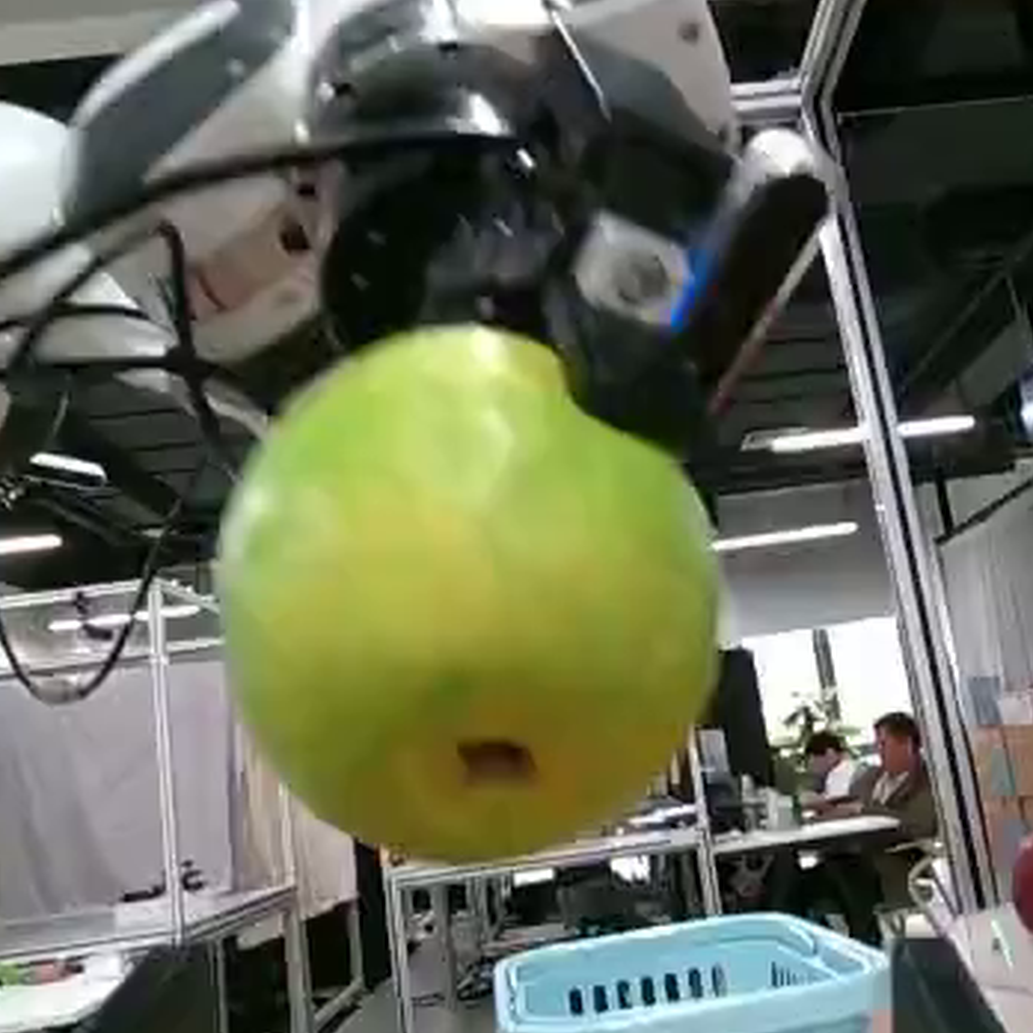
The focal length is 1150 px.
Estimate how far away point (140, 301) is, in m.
0.361
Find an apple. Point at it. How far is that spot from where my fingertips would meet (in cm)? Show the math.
Where the fingertips would meet: at (564, 942), depth ≈ 15.6 cm
Apple: at (467, 571), depth ≈ 20.4 cm
Forward = object depth − fingertip depth = 20.4 − 15.6 = 4.8 cm
Right of the fingertips ≈ -2.0 cm
Down from the fingertips ≈ -4.9 cm
Total distance = √(forward² + right² + down²) = √(4.8² + (-2.0)² + (-4.9)²) = 7.1 cm
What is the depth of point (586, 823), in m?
0.233
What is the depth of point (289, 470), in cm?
22.3
